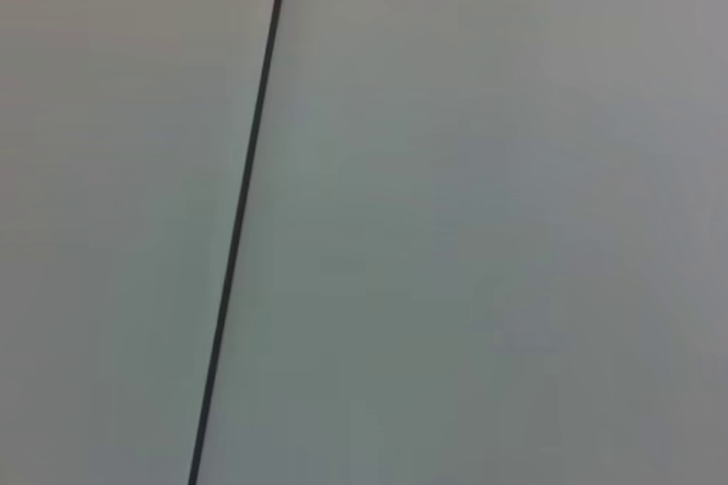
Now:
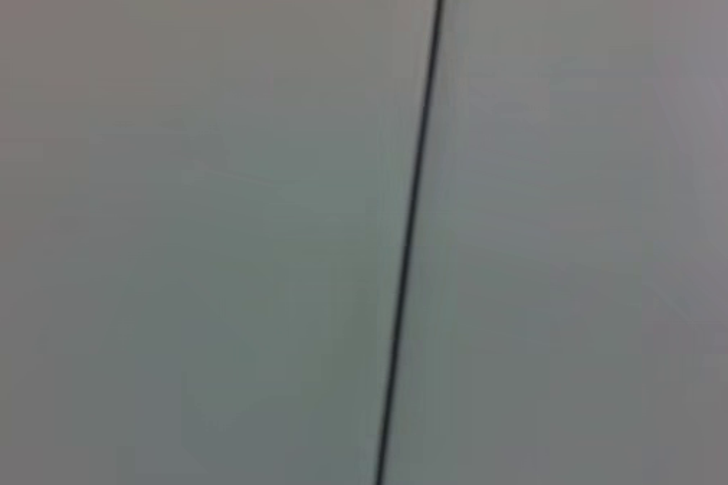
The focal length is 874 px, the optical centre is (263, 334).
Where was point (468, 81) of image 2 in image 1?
[308, 24]
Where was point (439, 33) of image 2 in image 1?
out of view
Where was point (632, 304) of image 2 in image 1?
[459, 253]
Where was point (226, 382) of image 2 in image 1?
[46, 322]
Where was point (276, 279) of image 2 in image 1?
[103, 218]
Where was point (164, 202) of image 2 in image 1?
out of view
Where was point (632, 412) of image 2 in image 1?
[454, 358]
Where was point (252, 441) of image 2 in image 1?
[73, 383]
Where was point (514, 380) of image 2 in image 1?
[342, 325]
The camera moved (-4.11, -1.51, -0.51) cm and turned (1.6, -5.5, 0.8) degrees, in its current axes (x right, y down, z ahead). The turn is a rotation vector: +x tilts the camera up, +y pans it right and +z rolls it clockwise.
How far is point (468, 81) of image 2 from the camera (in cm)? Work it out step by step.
Same point in image 1: (308, 24)
Lens distortion: small
With the camera's turn undone = (308, 24) rotated by (-1.6, 5.5, -0.8) degrees = (388, 47)
Shift in x = 388 - 468 = -80 px
Pixels from centre = 388 - 263 = 125 px
Depth = (focal length × move right - pixels from centre × move ahead) / shift = (874 × (-4.11) - 125 × (-0.51)) / (-80) = (-3592.14 - (-63.75)) / (-80) = -3528.39 / (-80) = 44.1 cm
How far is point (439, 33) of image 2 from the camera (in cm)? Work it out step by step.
Same point in image 1: out of view, so can't triangulate
Depth ≈ 45.0 cm
